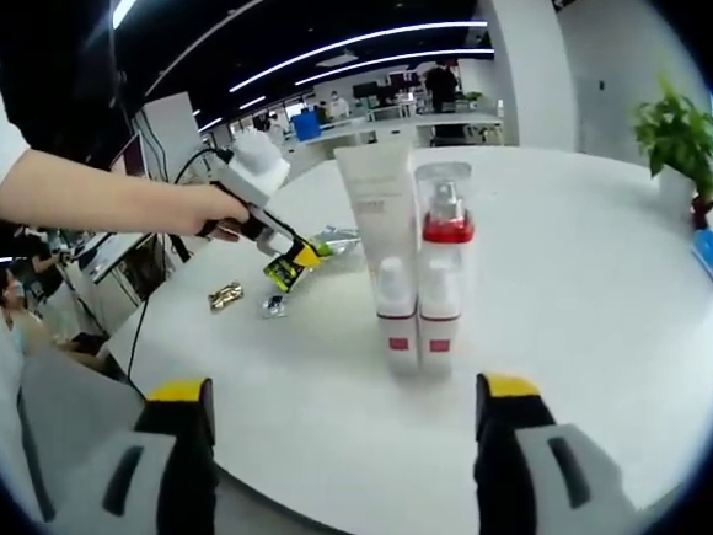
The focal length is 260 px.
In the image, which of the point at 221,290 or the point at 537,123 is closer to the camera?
the point at 221,290

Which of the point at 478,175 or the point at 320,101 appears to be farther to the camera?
the point at 320,101

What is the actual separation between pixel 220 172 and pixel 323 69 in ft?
18.245

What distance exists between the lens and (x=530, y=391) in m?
0.076

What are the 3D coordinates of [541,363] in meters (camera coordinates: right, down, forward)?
(0.176, 0.090, 0.186)

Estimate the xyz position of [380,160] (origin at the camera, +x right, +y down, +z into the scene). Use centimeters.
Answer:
(1.7, -7.5, 17.0)

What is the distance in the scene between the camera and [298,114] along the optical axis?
2.523m

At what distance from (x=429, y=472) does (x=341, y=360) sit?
144 millimetres

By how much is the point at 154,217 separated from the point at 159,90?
4.806 m

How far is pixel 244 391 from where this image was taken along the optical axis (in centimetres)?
23.5

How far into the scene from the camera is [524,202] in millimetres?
440

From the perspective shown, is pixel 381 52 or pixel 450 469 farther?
pixel 381 52

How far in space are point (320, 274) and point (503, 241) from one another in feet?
0.947

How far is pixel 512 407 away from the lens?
0.227 feet

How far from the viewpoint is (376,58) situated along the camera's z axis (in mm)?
3830

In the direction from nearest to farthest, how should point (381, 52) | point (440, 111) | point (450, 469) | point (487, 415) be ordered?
point (487, 415) < point (450, 469) < point (440, 111) < point (381, 52)

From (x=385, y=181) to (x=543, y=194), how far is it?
1.634 ft

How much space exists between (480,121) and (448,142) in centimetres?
93.7

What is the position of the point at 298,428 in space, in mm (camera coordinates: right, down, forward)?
(-50, 144, 194)

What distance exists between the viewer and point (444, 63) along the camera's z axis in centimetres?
360.8

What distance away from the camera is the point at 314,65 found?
394.3cm

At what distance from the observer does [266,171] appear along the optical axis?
263 millimetres

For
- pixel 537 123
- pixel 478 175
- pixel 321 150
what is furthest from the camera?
pixel 321 150
